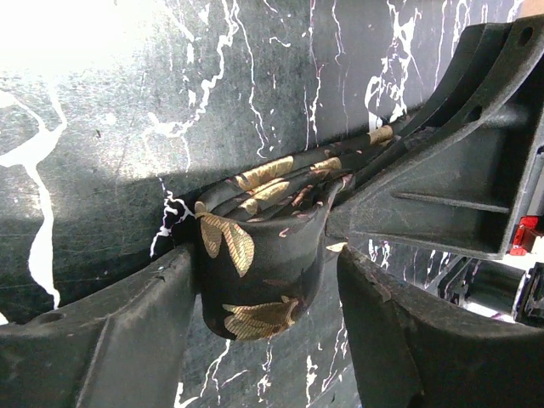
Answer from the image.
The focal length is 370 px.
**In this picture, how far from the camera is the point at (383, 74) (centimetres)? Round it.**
That's 23 centimetres.

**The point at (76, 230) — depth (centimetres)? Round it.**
It's roughly 12 centimetres from the lens.

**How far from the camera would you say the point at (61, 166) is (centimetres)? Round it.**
11 centimetres.

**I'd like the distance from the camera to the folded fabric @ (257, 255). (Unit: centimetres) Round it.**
I'd say 12 centimetres.

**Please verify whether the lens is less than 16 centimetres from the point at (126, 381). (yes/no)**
yes

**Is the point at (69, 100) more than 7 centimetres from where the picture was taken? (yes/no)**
yes

